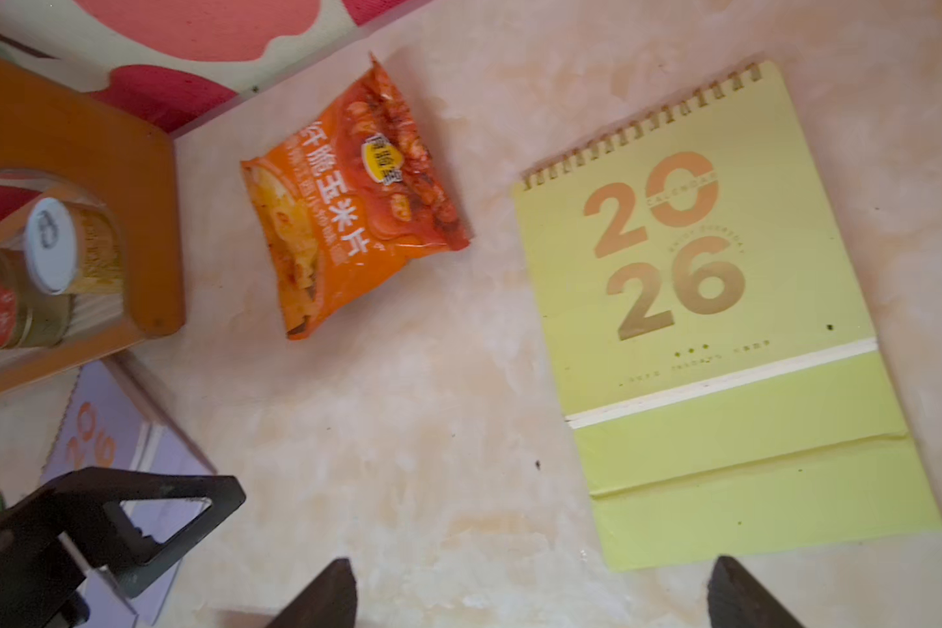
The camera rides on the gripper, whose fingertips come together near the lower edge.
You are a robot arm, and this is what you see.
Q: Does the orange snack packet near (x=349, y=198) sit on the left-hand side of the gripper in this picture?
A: Yes
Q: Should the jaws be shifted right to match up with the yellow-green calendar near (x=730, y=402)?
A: Yes
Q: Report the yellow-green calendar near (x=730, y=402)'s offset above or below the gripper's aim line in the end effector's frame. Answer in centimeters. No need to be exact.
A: Down: 4 cm
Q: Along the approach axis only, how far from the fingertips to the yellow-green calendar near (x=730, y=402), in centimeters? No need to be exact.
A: 12 cm
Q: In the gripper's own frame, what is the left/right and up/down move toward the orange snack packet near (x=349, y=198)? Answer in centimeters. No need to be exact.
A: Left: 11 cm, then up: 4 cm
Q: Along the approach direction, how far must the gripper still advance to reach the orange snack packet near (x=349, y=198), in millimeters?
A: 218 mm
